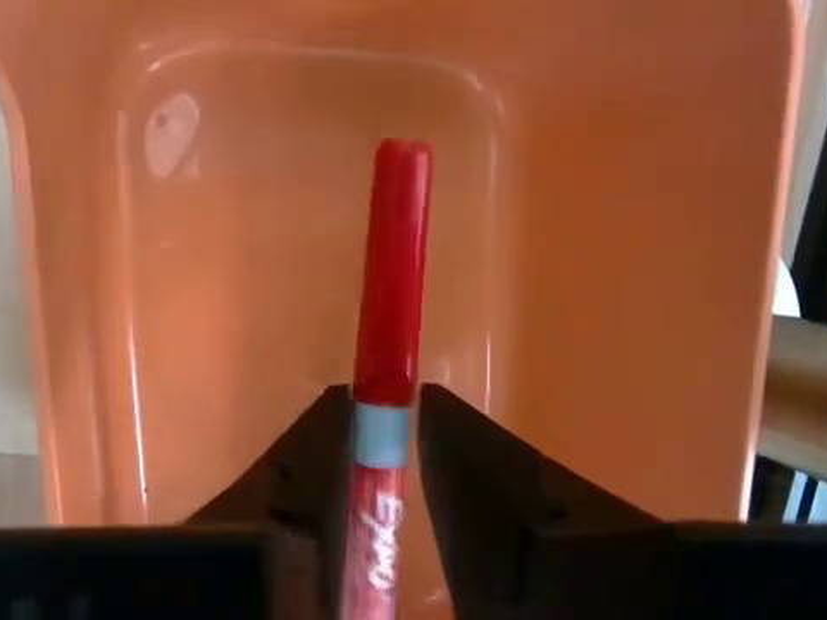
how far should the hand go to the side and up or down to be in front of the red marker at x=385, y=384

Left: 0.002 metres, then up: 0.011 metres

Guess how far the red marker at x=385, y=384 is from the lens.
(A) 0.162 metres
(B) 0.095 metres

B

